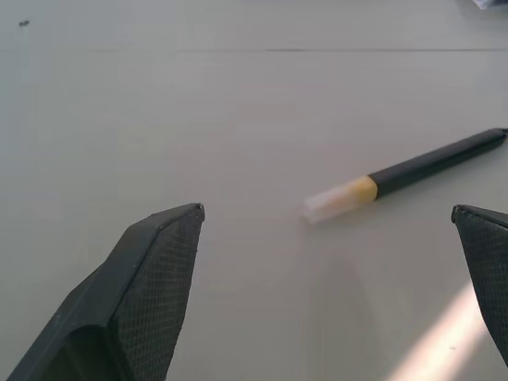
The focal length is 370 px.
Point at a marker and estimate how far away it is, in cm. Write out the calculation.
Location: (419, 164)
Opposite edges: (407, 160), (416, 181)
Size in the image = √((416 − 407)² + (181 − 160)²) = 23 px
Physical size ≈ 1.1 cm
Depth = focal length × physical size ÷ size in the image = 370 × 1.1 ÷ 23 = 17.7 cm
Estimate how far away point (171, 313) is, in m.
0.076
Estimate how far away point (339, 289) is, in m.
0.141
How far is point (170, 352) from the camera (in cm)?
7.4
